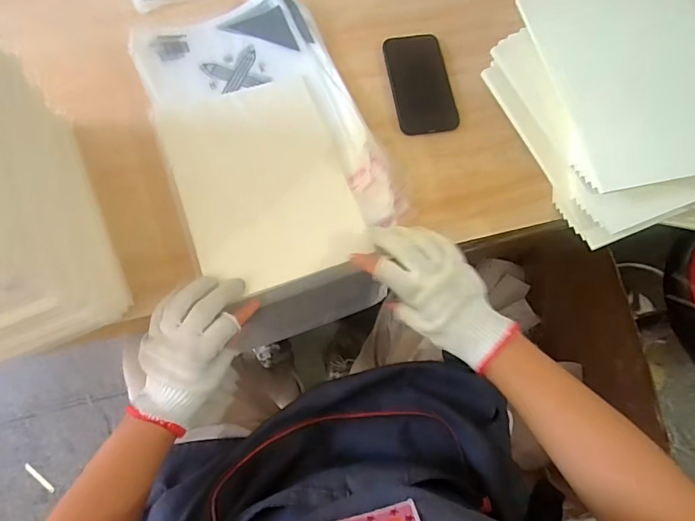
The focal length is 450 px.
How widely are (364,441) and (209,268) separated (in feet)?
0.863

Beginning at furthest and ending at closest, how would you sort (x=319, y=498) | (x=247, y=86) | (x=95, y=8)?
(x=95, y=8), (x=247, y=86), (x=319, y=498)

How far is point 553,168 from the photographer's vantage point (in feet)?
1.687

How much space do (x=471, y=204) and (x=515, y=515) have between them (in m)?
0.334

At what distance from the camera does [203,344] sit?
0.435 meters

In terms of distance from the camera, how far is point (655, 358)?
1.367 meters

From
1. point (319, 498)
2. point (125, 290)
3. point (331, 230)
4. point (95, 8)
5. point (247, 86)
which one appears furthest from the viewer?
point (95, 8)

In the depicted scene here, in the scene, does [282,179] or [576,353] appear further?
[576,353]

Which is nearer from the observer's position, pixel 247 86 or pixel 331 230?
pixel 331 230

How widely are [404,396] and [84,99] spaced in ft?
1.753

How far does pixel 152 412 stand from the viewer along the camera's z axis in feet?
1.448

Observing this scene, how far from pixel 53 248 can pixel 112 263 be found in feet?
0.356

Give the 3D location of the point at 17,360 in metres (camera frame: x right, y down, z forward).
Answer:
(-0.897, 0.274, 1.228)

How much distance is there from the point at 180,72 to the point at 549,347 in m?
1.020

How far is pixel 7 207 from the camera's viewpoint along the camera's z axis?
29.2 centimetres

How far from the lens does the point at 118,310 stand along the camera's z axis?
0.443m

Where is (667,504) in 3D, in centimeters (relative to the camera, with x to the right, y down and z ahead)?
(22.8, 17.4, 32.1)

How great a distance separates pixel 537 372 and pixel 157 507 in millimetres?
416

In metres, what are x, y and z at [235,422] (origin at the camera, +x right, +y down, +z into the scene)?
(-0.140, 0.202, 0.562)

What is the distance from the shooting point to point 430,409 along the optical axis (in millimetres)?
515

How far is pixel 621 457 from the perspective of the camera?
348 mm

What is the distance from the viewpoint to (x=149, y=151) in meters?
0.563

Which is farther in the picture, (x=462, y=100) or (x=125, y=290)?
(x=462, y=100)
